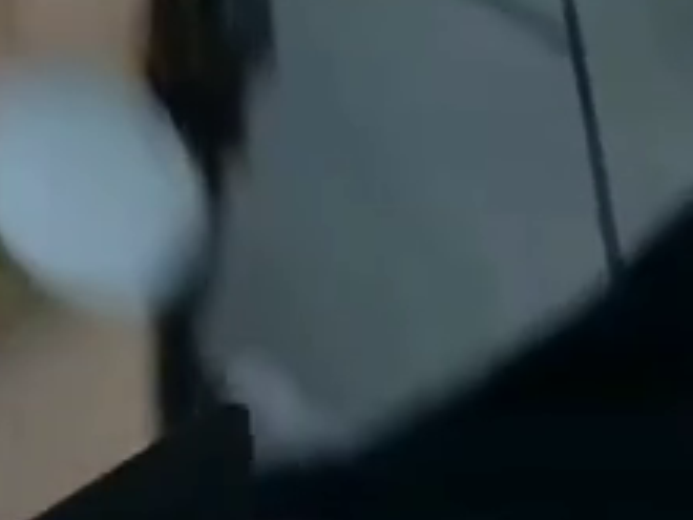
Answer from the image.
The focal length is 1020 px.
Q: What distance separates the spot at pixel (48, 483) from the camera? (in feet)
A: 1ft
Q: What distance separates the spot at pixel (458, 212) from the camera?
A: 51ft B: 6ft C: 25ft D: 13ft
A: B: 6ft
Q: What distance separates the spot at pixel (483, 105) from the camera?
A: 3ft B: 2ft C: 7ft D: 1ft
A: C: 7ft
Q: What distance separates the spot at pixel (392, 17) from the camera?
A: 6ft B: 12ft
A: A: 6ft
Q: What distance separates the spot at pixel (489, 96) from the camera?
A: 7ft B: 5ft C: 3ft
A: A: 7ft
